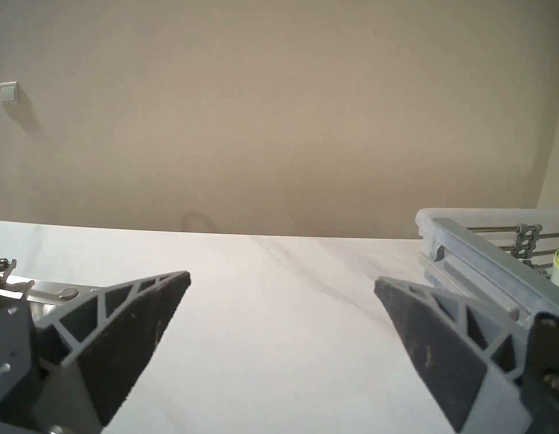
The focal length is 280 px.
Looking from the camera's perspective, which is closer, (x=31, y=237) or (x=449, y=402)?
(x=449, y=402)

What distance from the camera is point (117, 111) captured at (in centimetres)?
87.1

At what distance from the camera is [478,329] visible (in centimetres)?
6.8

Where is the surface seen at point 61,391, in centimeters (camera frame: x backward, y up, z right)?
(-5.2, -3.9, -4.7)

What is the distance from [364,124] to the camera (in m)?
0.96

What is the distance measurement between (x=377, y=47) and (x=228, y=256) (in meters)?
0.82

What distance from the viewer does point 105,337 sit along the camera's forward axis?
67 millimetres

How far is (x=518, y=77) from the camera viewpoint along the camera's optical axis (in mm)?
931

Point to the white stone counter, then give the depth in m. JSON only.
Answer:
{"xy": [255, 333], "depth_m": 0.467}

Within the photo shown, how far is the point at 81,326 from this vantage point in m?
0.07

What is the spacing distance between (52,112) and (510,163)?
5.916ft

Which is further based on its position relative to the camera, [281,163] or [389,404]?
[281,163]

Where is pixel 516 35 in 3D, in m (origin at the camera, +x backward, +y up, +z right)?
(-0.862, 0.700, 0.935)

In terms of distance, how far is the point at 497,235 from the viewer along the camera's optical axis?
14.77 inches

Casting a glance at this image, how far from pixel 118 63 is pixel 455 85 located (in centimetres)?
117.4

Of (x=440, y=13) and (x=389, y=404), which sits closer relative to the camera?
(x=389, y=404)

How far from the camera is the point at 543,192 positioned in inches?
44.46

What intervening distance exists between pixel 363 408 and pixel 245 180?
794 millimetres
